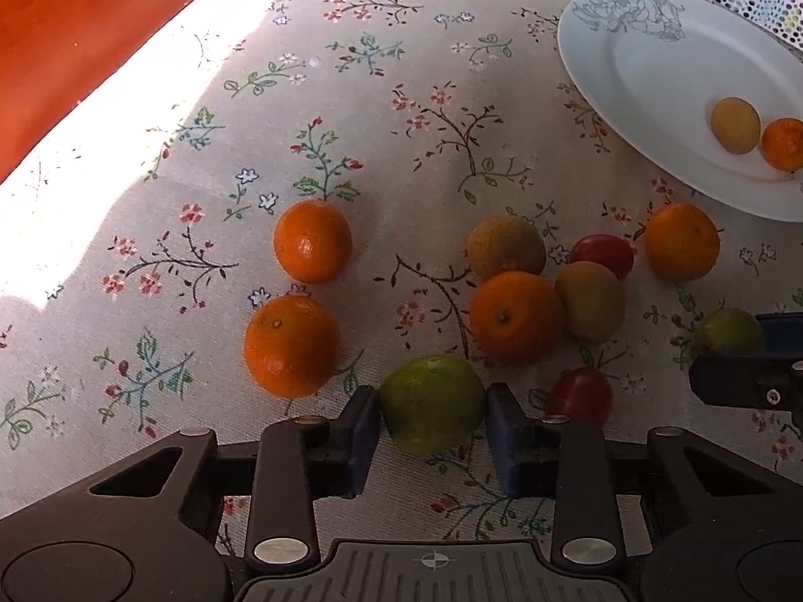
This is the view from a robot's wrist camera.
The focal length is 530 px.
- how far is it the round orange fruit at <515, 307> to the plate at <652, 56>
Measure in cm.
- 21.4cm
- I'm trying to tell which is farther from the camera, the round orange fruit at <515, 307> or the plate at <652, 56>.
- The plate
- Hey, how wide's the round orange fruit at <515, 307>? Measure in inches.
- 1.3in
